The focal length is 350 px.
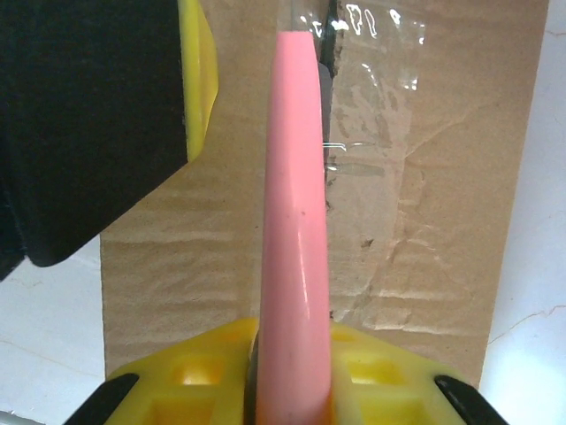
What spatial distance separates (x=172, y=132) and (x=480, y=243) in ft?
0.347

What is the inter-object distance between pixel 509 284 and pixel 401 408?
0.323 m

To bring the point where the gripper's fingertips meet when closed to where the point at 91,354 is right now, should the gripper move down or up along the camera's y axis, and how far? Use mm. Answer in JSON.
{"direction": "down", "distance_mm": 78}

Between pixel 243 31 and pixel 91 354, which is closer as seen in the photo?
pixel 243 31

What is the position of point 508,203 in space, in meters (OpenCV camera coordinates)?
(0.077, -0.003, 0.118)

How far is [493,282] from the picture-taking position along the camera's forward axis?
122 mm

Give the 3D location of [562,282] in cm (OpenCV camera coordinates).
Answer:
(26.7, 6.7, 32.7)

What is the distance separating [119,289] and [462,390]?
9.0 centimetres

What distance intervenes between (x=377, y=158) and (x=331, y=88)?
0.084 ft

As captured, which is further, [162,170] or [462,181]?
[462,181]

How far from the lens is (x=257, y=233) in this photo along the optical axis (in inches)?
4.25

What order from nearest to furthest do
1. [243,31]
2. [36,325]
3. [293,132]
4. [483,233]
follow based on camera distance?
1. [293,132]
2. [243,31]
3. [483,233]
4. [36,325]

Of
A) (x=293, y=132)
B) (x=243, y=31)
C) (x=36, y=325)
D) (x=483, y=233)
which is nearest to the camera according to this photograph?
(x=293, y=132)

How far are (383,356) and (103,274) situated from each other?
0.259 feet

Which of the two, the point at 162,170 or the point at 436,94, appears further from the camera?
the point at 436,94

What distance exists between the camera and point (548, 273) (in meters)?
0.323

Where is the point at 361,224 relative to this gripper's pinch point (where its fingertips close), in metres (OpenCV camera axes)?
(0.024, -0.030, 0.017)

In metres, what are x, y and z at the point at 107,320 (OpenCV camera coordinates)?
(-0.052, 0.032, 0.103)

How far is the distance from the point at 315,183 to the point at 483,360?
112mm

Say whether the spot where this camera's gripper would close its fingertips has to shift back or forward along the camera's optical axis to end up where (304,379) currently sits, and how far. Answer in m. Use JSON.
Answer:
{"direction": "back", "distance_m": 0.037}

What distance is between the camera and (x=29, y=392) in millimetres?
269

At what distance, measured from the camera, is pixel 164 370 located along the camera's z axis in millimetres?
66

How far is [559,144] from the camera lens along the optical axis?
29.8 cm

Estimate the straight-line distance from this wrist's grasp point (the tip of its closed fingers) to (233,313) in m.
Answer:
0.023

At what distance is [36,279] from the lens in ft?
0.831

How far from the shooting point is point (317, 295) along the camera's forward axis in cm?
6.0

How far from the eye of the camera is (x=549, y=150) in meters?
0.298
